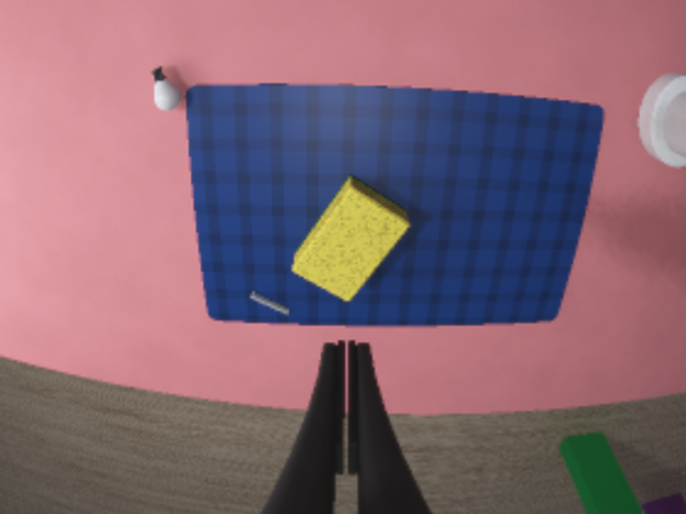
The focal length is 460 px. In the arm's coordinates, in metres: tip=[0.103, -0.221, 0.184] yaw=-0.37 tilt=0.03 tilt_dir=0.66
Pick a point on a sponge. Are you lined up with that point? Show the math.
Sponge: at (351, 238)
Spot straight below the gripper: (341, 134)
Gap right in the picture ≈ 0.007 m
Gap up in the picture ≈ -0.078 m
Picture right, in the arm's axes = (cos(yaw), sin(yaw)) = (cos(-0.37), sin(-0.37)) = (0.932, -0.362)
Picture up, in the arm's axes = (-sin(yaw), cos(yaw)) = (0.362, 0.932)
Move = gap right × picture right + gap up × picture up = 0.007 × (0.932, -0.362) + (-0.078) × (0.362, 0.932) = (-0.022, -0.075) m
Target = tip + move = (0.103, -0.221) + (-0.022, -0.075) = (0.081, -0.296) m
Distance to move = √((-0.022)² + (-0.075)²) = 0.078 m
Lined up (within 0.02 m)? 0.078 ≥ 0.02, so no
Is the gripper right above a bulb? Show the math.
Bulb: at (165, 91)
Spot straight below the gripper: (341, 134)
Gap right in the picture ≈ -0.139 m
Gap up in the picture ≈ 0.043 m
Picture right, in the arm's axes = (cos(yaw), sin(yaw)) = (cos(-0.37), sin(-0.37)) = (0.932, -0.362)
Picture up, in the arm's axes = (-sin(yaw), cos(yaw)) = (0.362, 0.932)
Move = gap right × picture right + gap up × picture up = -0.139 × (0.932, -0.362) + 0.043 × (0.362, 0.932) = (-0.114, 0.090) m
Target = tip + move = (0.103, -0.221) + (-0.114, 0.090) = (-0.011, -0.131) m
Distance to move = √((-0.114)² + 0.090²) = 0.145 m
Lined up (within 0.02 m)? 0.145 ≥ 0.02, so no
